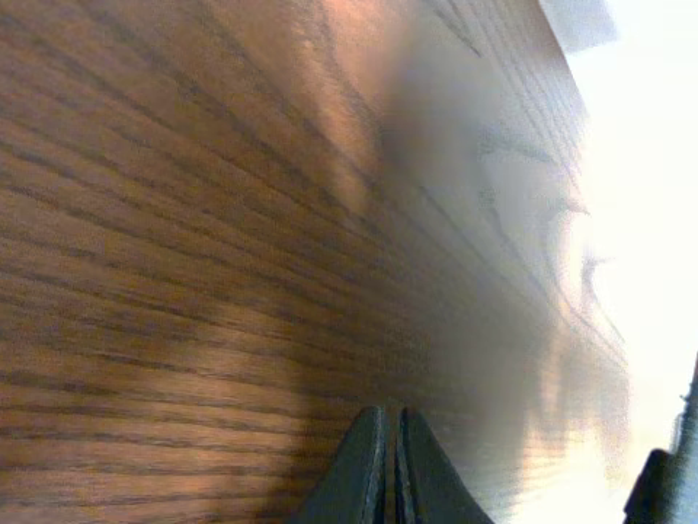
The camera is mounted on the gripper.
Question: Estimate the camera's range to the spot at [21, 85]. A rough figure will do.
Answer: 9cm

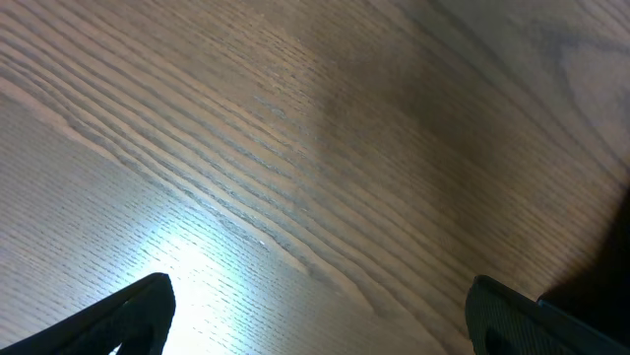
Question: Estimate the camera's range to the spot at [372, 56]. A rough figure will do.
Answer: 24cm

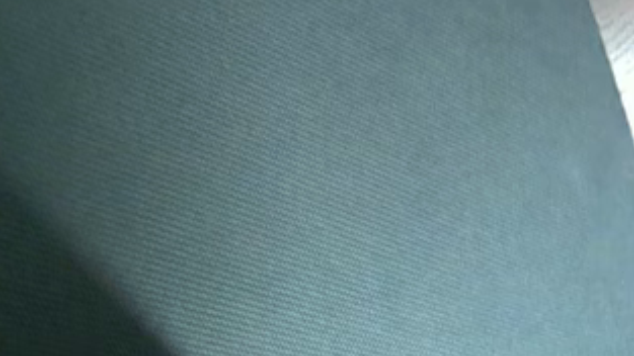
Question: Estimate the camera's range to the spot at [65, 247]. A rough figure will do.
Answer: 8cm

